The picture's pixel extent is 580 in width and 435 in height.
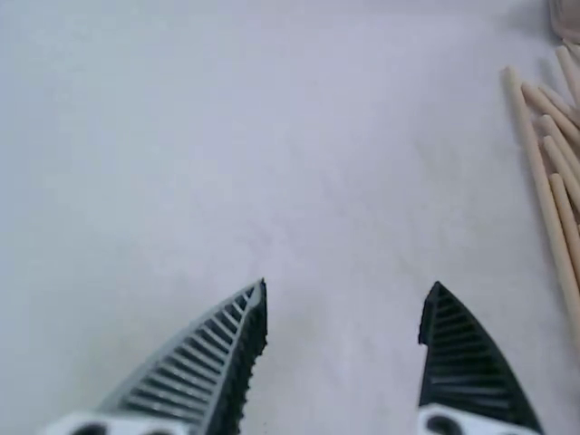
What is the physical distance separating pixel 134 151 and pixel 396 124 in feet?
0.543

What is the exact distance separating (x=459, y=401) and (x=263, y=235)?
14.6cm

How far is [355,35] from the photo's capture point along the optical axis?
0.889 feet

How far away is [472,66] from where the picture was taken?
0.782ft

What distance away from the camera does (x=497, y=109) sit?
221 millimetres

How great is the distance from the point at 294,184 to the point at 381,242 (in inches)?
2.34

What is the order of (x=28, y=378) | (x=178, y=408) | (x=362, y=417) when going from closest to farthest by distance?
(x=178, y=408)
(x=362, y=417)
(x=28, y=378)

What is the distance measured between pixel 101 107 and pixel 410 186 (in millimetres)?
223

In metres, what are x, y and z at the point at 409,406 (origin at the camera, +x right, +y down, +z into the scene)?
(0.048, 0.076, 0.166)

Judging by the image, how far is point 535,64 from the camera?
0.752 ft

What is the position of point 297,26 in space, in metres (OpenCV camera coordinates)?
(0.005, -0.134, 0.288)

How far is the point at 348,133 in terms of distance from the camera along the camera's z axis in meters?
0.236

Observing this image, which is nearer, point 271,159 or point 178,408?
point 178,408

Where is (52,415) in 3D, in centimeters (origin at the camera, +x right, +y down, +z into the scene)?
(-11.6, 9.6, 19.8)

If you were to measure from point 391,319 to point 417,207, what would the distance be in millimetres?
59

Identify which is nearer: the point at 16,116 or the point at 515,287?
the point at 515,287

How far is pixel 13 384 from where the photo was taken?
0.210 m

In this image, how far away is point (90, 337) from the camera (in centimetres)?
21.3

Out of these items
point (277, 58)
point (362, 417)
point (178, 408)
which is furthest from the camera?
point (277, 58)

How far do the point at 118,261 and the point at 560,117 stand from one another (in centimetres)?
24.7

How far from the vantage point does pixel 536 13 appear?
0.246 m

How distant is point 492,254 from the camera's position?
187mm

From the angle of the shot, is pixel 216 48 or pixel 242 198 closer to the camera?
pixel 242 198
